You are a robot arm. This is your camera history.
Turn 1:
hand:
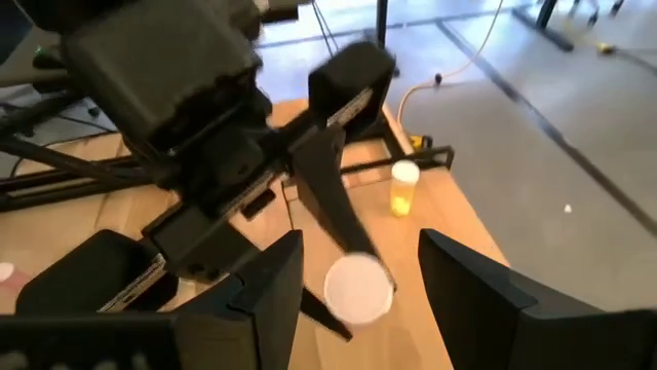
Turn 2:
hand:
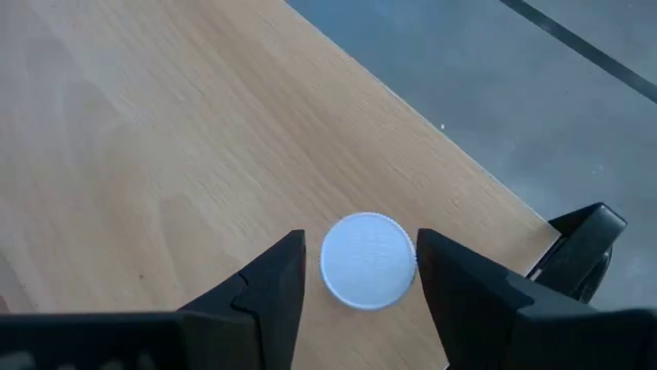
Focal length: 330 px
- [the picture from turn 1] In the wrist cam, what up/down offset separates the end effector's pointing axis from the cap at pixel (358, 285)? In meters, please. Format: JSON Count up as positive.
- {"up_m": -0.026}
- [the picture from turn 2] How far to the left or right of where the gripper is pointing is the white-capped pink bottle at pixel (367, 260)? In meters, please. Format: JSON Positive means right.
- {"right_m": -0.002}
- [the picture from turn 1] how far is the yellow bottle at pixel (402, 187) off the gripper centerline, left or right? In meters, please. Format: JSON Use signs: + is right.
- {"right_m": 0.057}
